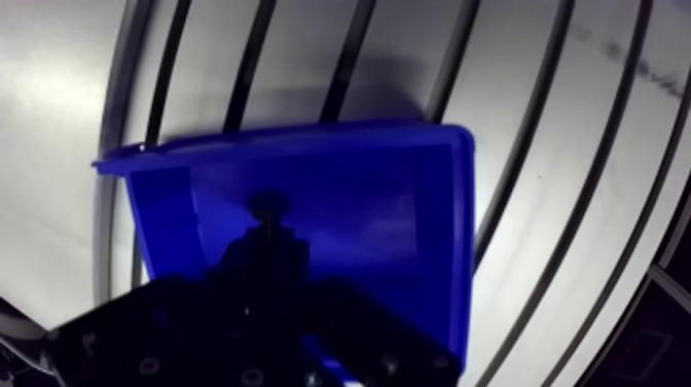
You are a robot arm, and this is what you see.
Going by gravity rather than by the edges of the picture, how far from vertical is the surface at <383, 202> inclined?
87 degrees
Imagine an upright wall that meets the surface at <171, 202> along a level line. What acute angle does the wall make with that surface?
26 degrees
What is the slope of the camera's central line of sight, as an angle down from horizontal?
73 degrees
